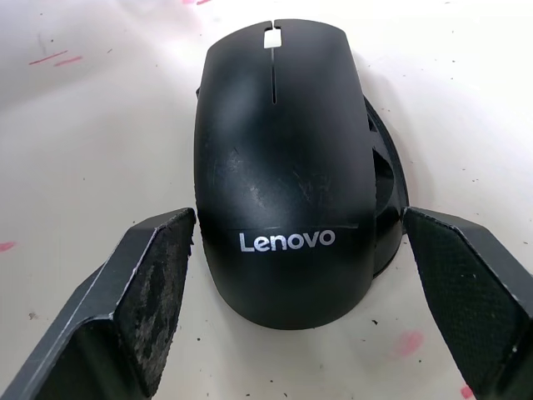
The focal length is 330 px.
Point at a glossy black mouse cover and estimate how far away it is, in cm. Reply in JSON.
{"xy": [293, 157], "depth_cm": 9.6}
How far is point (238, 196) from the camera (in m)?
0.096
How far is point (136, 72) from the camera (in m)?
0.168
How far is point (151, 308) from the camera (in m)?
0.066
